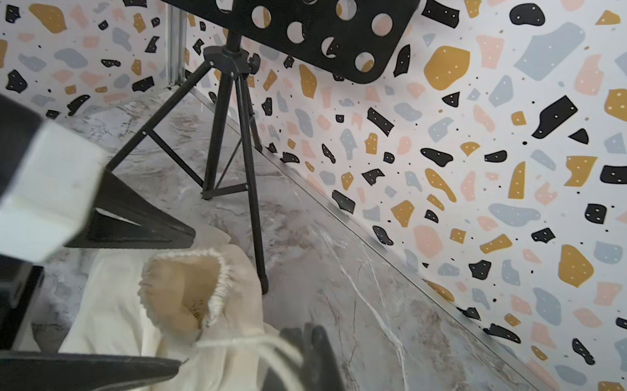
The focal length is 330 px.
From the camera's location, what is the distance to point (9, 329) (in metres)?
0.14

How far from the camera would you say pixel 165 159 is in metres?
0.64

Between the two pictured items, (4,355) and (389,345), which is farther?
(389,345)

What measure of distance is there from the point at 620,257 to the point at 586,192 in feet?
0.31

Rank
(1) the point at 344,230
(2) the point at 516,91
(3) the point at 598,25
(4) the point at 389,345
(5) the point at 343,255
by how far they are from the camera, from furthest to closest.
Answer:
(1) the point at 344,230 → (5) the point at 343,255 → (4) the point at 389,345 → (2) the point at 516,91 → (3) the point at 598,25

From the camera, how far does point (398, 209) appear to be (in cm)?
64.2

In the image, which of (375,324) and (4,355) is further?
(375,324)

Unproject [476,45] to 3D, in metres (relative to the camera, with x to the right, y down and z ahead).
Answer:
(0.225, -0.196, 0.446)

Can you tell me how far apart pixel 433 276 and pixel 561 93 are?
36.9cm

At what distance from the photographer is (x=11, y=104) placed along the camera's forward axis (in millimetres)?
87

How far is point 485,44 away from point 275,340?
482 millimetres

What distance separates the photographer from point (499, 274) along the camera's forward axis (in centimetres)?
58.3

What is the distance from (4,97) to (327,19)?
326 mm

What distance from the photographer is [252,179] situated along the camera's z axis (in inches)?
18.40

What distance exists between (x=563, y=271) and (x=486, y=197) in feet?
0.48

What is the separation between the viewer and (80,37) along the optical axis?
0.61 m

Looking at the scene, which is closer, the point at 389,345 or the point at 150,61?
the point at 389,345

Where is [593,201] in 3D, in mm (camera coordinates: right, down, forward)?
(373, 5, 458)

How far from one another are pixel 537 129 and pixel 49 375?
0.54 m

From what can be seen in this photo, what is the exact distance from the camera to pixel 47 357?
13.3 centimetres

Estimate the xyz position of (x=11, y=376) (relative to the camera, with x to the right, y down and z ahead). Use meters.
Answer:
(-0.109, 0.060, 0.124)

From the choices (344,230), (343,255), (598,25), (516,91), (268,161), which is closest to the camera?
(598,25)

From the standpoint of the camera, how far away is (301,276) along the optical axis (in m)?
0.57
